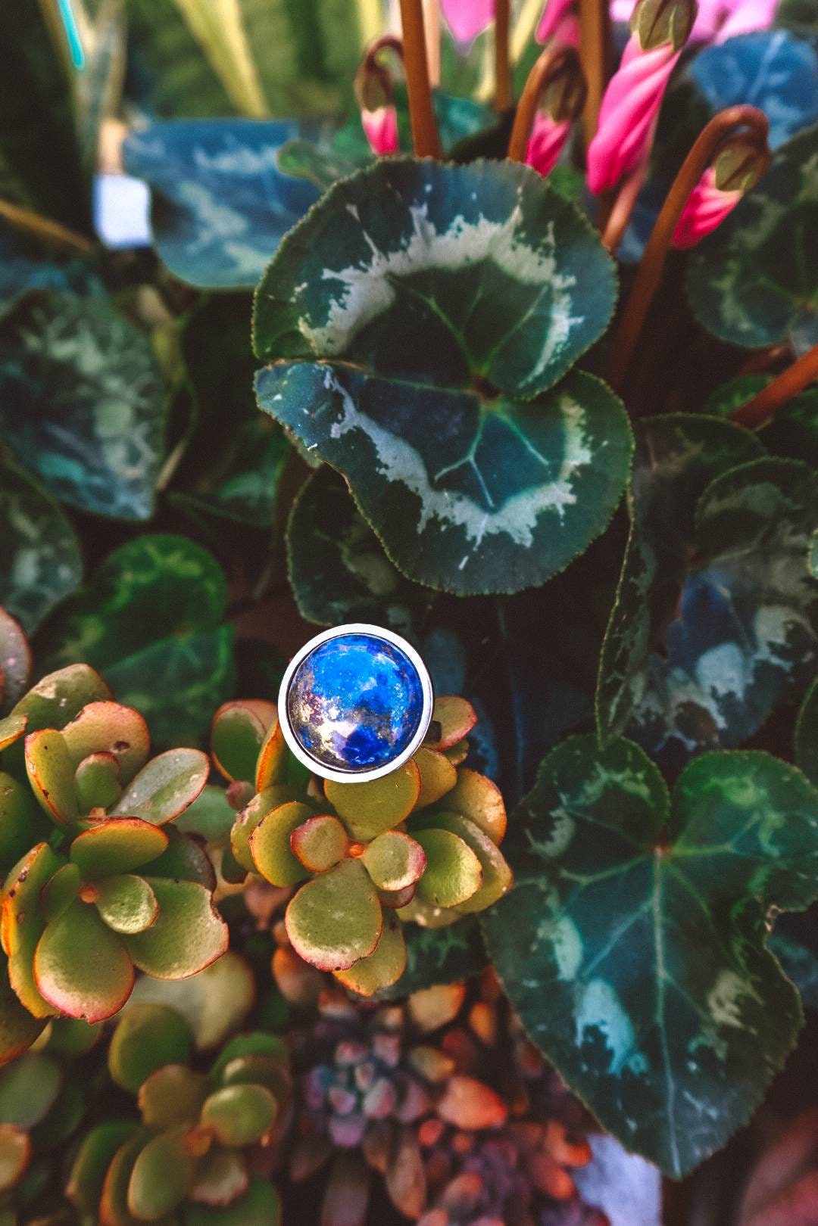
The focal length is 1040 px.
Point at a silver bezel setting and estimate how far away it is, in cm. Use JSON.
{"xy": [378, 769], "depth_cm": 12.7}
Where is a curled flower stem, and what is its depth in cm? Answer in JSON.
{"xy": [669, 227], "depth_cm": 16.4}
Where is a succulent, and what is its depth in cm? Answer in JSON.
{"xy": [364, 841], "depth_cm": 13.5}
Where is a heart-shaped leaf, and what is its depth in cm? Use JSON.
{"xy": [451, 367], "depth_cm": 17.7}
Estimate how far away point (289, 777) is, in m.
0.141
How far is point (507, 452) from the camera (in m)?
0.172
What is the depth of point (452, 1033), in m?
0.188
